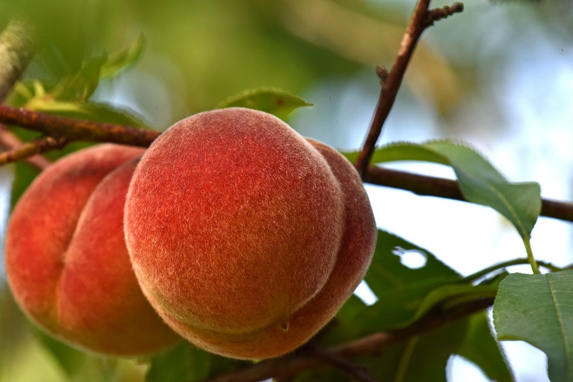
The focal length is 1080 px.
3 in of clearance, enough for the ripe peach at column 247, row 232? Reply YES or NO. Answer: YES
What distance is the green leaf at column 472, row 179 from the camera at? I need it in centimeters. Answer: The depth is 33.3 cm.
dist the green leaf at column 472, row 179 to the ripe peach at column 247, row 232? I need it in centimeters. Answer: Close to 9.7 cm.
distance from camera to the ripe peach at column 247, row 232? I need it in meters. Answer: Somewhere near 0.269 m.
